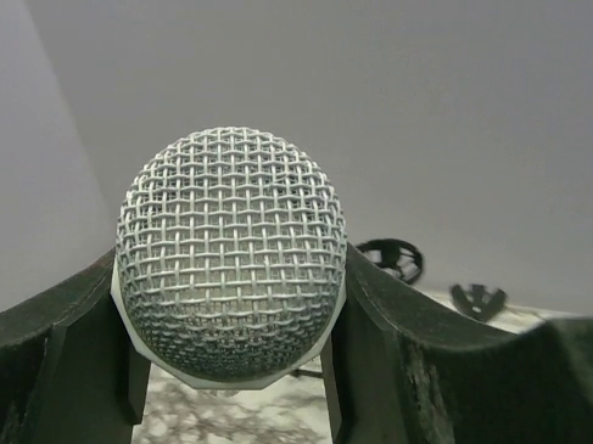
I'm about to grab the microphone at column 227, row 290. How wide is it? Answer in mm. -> Approximately 46 millimeters
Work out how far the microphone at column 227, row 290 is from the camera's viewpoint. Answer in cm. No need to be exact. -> Approximately 8 centimeters
